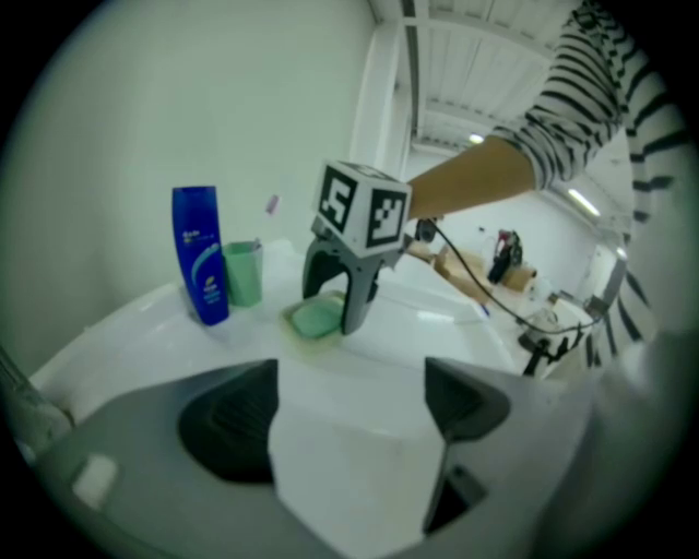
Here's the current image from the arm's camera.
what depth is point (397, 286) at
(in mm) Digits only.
352

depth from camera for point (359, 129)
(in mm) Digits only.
839

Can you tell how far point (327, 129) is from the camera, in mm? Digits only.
602

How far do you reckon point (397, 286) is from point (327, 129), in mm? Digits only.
789

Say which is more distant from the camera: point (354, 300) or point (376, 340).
point (376, 340)

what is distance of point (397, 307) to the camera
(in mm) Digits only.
312

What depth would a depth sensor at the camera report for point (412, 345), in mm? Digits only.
233

